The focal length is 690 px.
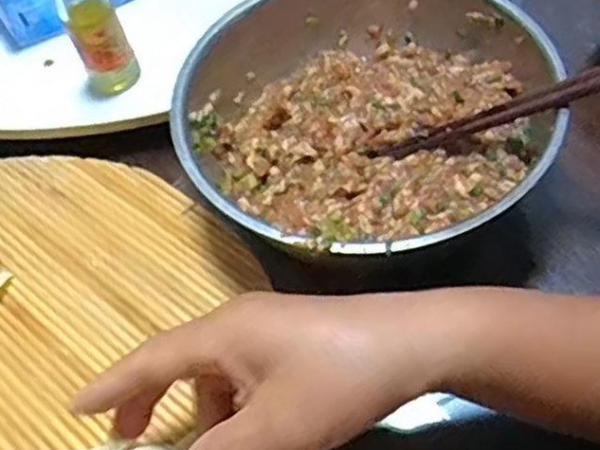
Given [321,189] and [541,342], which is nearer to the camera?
[541,342]

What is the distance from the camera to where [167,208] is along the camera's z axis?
0.45 meters

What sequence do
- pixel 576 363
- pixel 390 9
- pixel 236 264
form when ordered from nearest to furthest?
pixel 576 363
pixel 236 264
pixel 390 9

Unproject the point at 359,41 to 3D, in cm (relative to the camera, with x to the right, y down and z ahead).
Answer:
(4.4, -13.4, 49.2)

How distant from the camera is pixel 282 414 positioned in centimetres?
26.9

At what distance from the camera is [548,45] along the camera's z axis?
1.293 ft

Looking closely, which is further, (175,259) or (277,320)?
(175,259)

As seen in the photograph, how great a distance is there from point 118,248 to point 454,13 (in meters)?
0.26

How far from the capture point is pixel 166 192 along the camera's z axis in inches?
18.07

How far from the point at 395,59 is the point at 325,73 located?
0.05m

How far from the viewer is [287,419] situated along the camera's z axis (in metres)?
0.27

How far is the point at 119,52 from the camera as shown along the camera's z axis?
48.1cm

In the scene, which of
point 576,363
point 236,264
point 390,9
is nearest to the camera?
point 576,363

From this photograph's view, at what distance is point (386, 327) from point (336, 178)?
16.1cm

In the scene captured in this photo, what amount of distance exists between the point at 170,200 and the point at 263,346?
20.0 centimetres

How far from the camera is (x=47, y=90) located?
0.52 m

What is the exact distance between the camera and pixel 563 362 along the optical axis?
0.27 metres

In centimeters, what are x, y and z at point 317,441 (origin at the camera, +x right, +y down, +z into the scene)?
(0.7, 7.9, 26.6)

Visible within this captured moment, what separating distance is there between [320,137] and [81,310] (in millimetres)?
175

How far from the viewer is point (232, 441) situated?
279 millimetres

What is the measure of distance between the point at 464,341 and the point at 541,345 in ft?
0.10

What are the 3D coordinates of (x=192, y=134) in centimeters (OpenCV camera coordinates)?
(-6.2, -5.4, 41.2)

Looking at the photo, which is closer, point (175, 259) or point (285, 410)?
point (285, 410)
